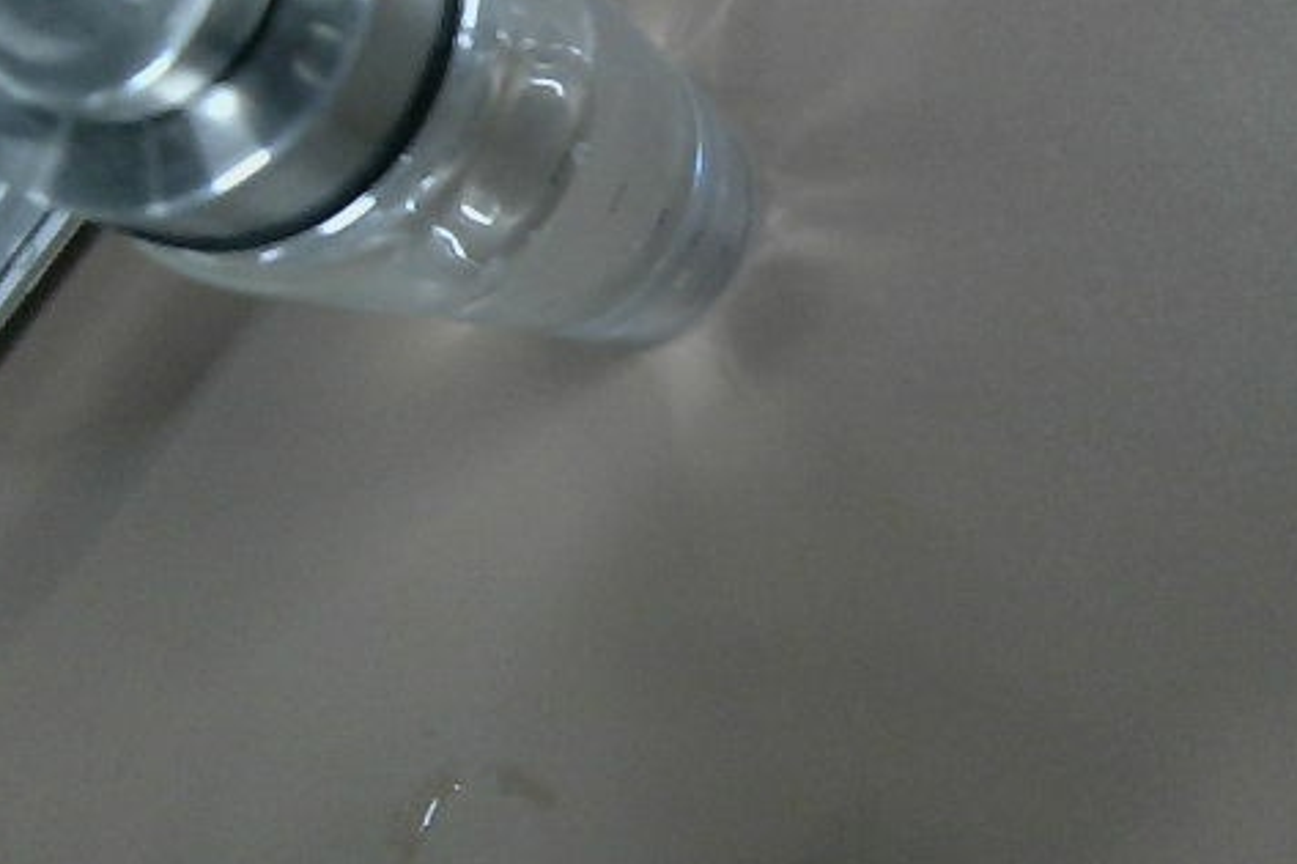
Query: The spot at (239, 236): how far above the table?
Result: 15.5 cm
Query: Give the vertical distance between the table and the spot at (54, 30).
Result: 17.3 cm
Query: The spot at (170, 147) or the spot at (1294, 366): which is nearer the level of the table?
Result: the spot at (1294, 366)
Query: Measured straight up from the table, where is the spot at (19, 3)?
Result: 17.3 cm
